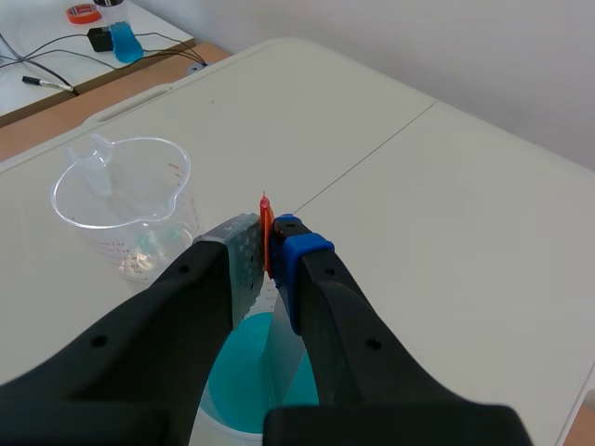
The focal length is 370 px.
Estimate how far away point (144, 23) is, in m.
1.04
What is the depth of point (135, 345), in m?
0.06
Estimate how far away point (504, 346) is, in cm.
26.8
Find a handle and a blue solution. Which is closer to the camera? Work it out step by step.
Handle: at (155, 92), depth ≈ 47.8 cm
Blue solution: at (126, 46), depth ≈ 90.0 cm
Compare the depths: 47.8 < 90.0
Closer to the camera: handle
